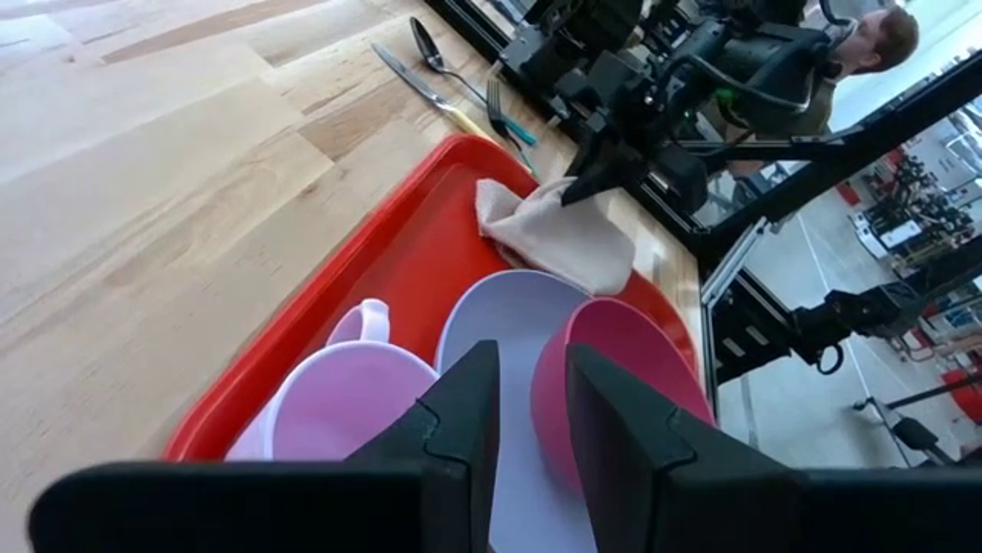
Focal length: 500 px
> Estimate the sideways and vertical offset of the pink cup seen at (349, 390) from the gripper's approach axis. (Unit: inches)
left by 3.1 inches, then down by 2.8 inches
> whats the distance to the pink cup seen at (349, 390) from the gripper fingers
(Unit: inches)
5.8 inches
